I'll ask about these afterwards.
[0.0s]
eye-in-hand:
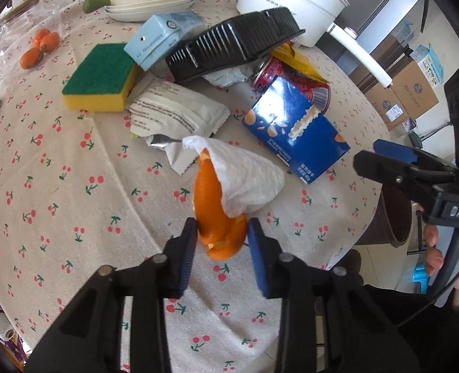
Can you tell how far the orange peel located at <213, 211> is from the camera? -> Approximately 108 millimeters.
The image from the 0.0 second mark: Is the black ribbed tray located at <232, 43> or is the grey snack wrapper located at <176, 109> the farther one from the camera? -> The grey snack wrapper.
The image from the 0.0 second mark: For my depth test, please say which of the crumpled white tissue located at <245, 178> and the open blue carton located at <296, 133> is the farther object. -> The open blue carton.
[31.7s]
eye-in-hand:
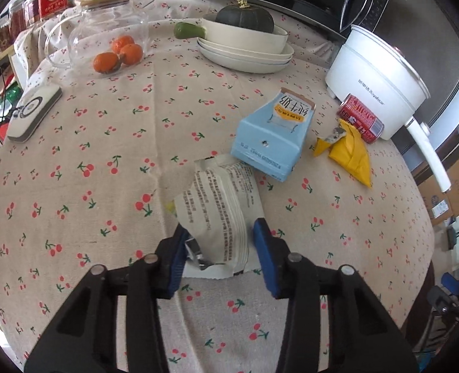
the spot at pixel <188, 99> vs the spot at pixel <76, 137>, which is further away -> The spot at pixel <188, 99>.
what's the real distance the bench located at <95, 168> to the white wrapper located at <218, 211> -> Approximately 110 millimeters.
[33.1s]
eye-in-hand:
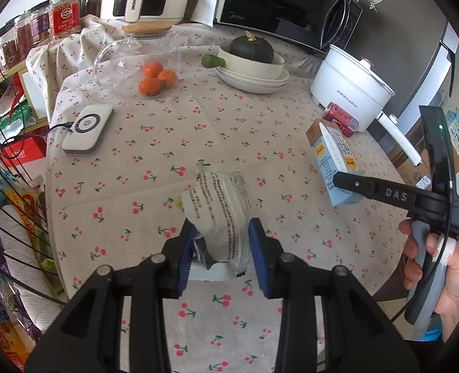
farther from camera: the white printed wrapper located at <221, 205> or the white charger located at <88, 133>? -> The white charger.
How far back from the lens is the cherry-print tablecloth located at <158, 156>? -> Approximately 212 millimeters.
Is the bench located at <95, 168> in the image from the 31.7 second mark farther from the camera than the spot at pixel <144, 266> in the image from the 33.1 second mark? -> Yep.
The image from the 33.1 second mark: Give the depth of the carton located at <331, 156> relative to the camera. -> Approximately 200 millimeters.
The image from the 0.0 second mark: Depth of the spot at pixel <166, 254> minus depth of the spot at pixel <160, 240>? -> Approximately -40 millimeters.
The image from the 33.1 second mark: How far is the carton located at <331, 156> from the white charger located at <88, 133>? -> Approximately 316 millimeters.
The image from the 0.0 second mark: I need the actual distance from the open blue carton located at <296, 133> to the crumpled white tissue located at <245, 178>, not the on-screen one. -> Approximately 72 millimeters.
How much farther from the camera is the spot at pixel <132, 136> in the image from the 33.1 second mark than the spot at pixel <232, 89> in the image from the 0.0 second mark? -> 29 millimeters.
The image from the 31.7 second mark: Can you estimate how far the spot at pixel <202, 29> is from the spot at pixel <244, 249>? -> Approximately 296 millimeters.
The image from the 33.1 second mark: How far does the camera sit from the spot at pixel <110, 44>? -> Approximately 168 millimeters.
